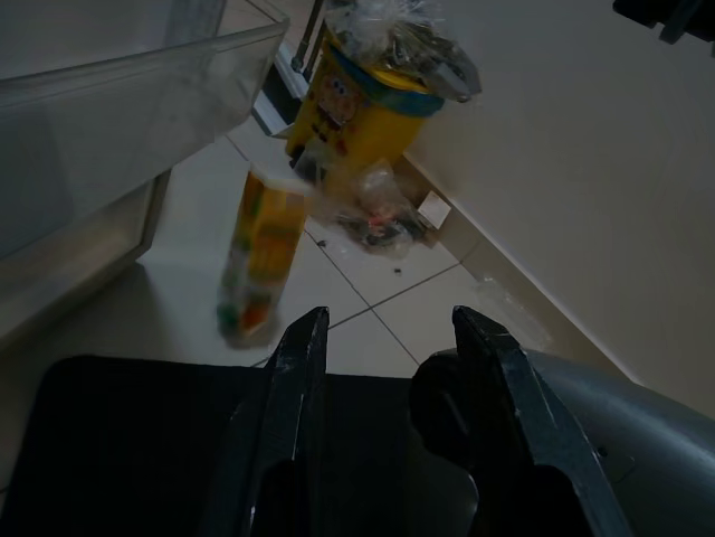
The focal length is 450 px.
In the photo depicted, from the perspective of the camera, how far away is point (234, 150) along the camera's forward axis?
0.962 m

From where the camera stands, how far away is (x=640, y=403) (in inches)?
11.41

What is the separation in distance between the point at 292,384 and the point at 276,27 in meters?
0.354

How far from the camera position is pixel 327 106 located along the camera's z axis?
0.933 meters

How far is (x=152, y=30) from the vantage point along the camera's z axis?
0.373 metres

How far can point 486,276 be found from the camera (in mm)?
1086

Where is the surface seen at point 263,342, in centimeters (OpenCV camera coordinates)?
(-14.8, 11.5, 68.0)

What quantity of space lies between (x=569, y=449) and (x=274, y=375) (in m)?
0.049

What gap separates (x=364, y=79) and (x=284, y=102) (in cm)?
35.8

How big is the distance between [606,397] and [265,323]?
51.5cm

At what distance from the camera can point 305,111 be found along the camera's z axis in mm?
976

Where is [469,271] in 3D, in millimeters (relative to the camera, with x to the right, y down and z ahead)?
(270, 10, 1110)

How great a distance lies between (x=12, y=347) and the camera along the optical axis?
0.485 meters

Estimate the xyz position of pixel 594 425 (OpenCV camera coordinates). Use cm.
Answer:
(15.4, 10.4, 29.3)

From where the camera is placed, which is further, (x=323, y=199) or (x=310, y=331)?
(x=323, y=199)

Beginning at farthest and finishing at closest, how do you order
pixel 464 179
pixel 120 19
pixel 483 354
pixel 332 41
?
1. pixel 464 179
2. pixel 332 41
3. pixel 120 19
4. pixel 483 354

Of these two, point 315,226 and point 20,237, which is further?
point 315,226

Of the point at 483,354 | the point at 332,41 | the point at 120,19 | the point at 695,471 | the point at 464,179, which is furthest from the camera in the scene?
the point at 464,179

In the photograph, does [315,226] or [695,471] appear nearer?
[695,471]

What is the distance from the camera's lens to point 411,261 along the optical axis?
40.12 inches

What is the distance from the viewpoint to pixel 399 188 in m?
1.046

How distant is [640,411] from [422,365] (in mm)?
179

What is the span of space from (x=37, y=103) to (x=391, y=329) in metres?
0.701
